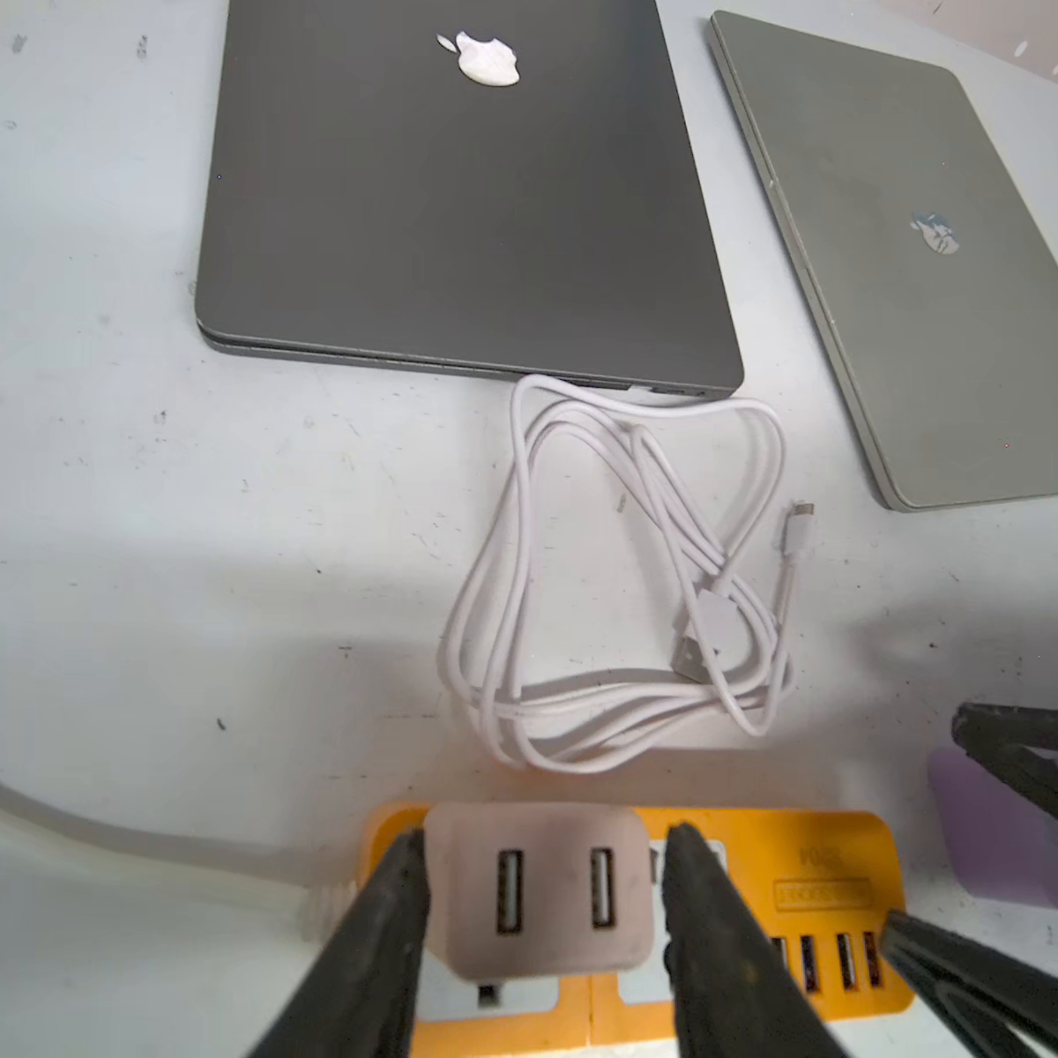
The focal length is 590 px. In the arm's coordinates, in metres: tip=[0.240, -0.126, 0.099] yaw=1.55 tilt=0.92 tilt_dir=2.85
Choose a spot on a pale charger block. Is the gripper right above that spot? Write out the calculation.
Pale charger block: at (540, 893)
Where the gripper would land: (533, 851)
Offset right in the picture ~ 0.001 m
Offset up in the picture ~ -0.005 m
Picture right, in the arm's axes = (cos(yaw), sin(yaw)) = (cos(1.55), sin(1.55)) = (0.021, 1.000)
Picture up, in the arm's axes = (-sin(yaw), cos(yaw)) = (-1.000, 0.021)
Move = offset right * picture right + offset up * picture up = 0.001 * (0.021, 1.000) + (-0.005) * (-1.000, 0.021) = (0.005, 0.001) m
Goal = tip + move = (0.240, -0.126) + (0.005, 0.001) = (0.245, -0.125) m
Length of the move = sqrt(0.005**2 + 0.001**2) = 0.005 m
Lined up (within 0.02 m)? 0.005 < 0.02, so yes
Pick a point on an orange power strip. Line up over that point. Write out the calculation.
Orange power strip: at (820, 880)
Where the gripper would land: (533, 851)
Offset right in the picture ~ 0.104 m
Offset up in the picture ~ -0.014 m
Picture right, in the arm's axes = (cos(yaw), sin(yaw)) = (cos(1.55), sin(1.55)) = (0.021, 1.000)
Picture up, in the arm's axes = (-sin(yaw), cos(yaw)) = (-1.000, 0.021)
Move = offset right * picture right + offset up * picture up = 0.104 * (0.021, 1.000) + (-0.014) * (-1.000, 0.021) = (0.016, 0.104) m
Goal = tip + move = (0.240, -0.126) + (0.016, 0.104) = (0.256, -0.022) m
Length of the move = sqrt(0.016**2 + 0.104**2) = 0.105 m
Lined up to begin with (within 0.02 m)? 0.105 >= 0.02, so no
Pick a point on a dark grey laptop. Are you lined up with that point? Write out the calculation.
Dark grey laptop: at (458, 211)
Where the gripper would land: (533, 851)
Offset right in the picture ~ -0.008 m
Offset up in the picture ~ 0.208 m
Picture right, in the arm's axes = (cos(yaw), sin(yaw)) = (cos(1.55), sin(1.55)) = (0.021, 1.000)
Picture up, in the arm's axes = (-sin(yaw), cos(yaw)) = (-1.000, 0.021)
Move = offset right * picture right + offset up * picture up = -0.008 * (0.021, 1.000) + 0.208 * (-1.000, 0.021) = (-0.208, -0.004) m
Goal = tip + move = (0.240, -0.126) + (-0.208, -0.004) = (0.032, -0.130) m
Length of the move = sqrt((-0.208)**2 + (-0.004)**2) = 0.208 m
Lined up (within 0.02 m)? 0.208 >= 0.02, so no
